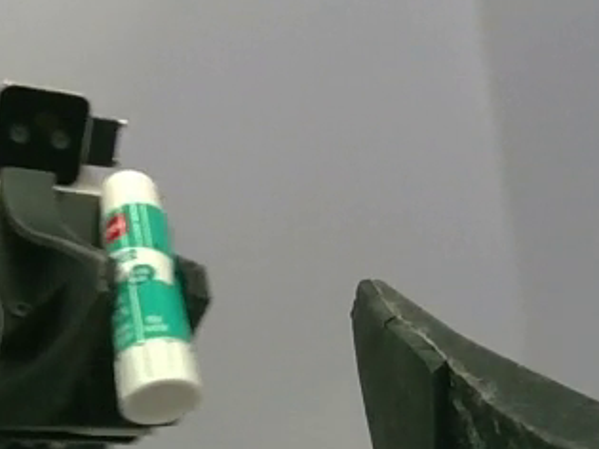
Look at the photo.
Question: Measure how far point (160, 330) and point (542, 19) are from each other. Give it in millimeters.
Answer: It's about 735 mm.

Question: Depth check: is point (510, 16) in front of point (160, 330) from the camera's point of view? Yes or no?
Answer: no

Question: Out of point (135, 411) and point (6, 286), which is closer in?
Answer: That's point (135, 411).

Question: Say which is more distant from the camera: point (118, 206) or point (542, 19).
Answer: I'd go with point (542, 19).

